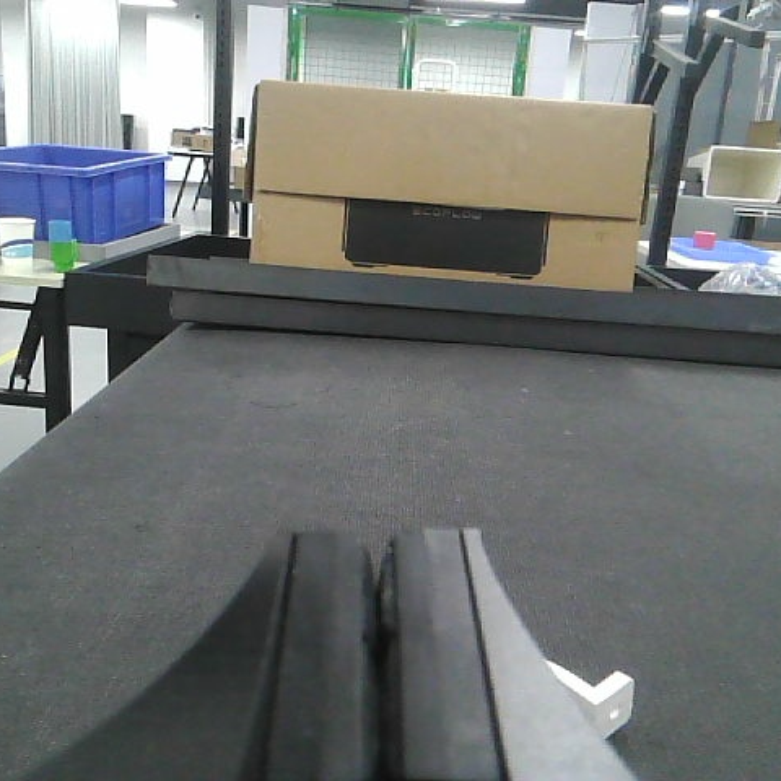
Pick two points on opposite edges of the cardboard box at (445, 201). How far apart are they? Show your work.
Physical size ≈ 21.3 cm
Edges: (441, 275), (453, 95)
Size in the image = √((453 - 441)² + (275 - 95)²) = 180 px
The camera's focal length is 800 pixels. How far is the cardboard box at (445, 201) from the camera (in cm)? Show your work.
Depth = focal length · physical size / size in the image = 800 · 21.3 / 180 = 94.7 cm
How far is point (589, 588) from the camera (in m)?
0.456
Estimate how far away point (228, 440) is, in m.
0.638
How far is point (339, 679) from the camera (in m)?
0.080
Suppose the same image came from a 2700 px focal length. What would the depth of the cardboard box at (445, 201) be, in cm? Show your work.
Depth = focal length · physical size / size in the image = 2700 · 21.3 / 180 = 319.5 cm
